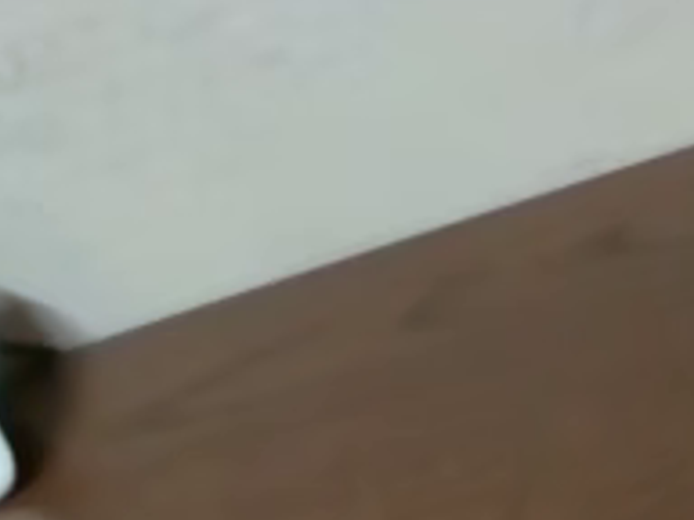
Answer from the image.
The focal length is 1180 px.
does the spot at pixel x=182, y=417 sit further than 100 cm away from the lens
No.
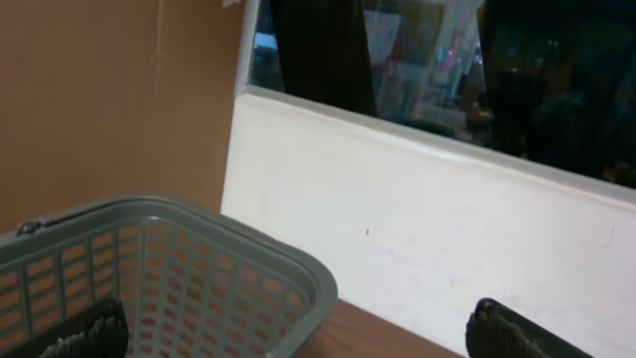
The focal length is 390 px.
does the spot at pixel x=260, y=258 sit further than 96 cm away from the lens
No.
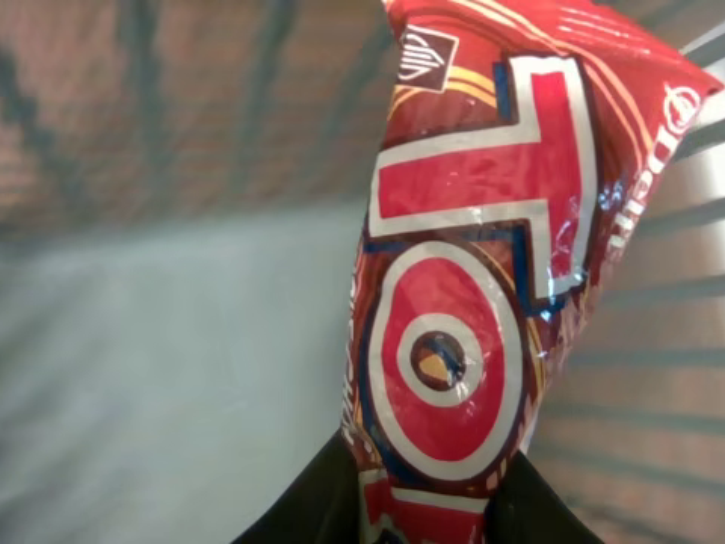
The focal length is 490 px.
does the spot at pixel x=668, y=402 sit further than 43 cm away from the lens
No.
